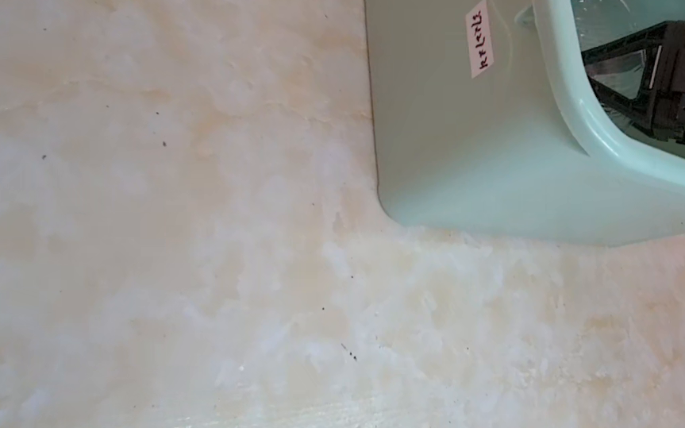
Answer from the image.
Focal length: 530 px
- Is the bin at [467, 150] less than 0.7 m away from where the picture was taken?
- Yes
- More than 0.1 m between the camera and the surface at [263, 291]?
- Yes
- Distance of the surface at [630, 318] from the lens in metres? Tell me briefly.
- About 0.502 m from the camera.
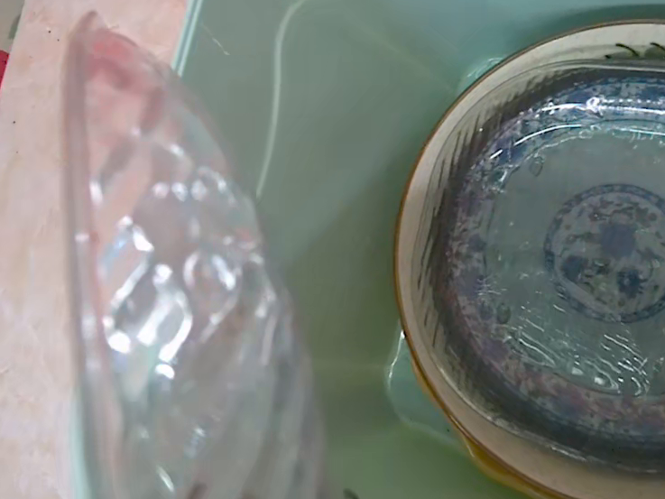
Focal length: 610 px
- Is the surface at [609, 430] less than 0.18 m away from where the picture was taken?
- No
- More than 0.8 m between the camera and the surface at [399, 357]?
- No
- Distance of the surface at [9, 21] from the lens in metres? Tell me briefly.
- About 0.708 m from the camera.
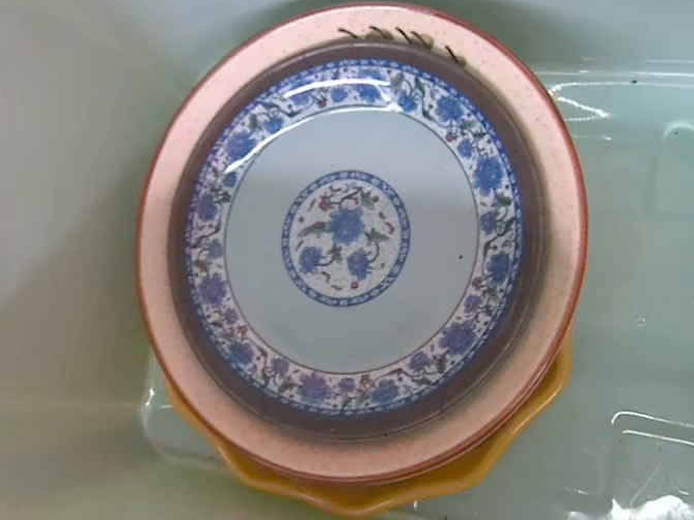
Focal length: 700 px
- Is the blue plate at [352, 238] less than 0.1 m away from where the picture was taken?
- No
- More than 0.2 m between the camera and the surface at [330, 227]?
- Yes
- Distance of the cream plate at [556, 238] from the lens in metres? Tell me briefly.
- About 0.267 m from the camera.
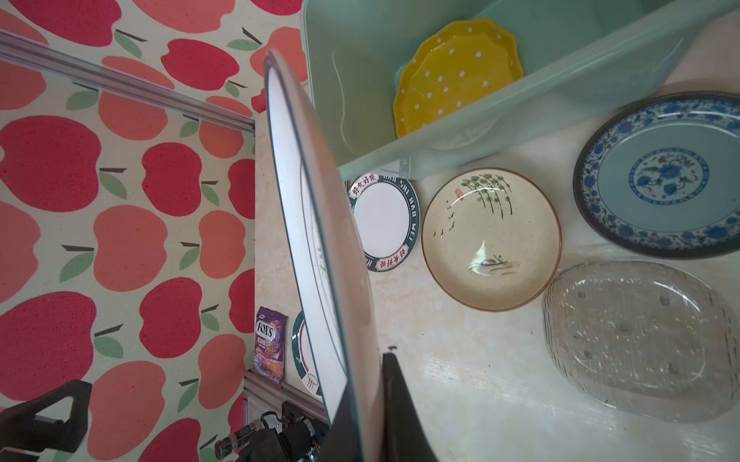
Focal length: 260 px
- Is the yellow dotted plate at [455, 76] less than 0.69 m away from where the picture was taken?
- Yes
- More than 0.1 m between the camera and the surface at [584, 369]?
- Yes
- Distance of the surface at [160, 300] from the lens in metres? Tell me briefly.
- About 0.648 m from the camera.
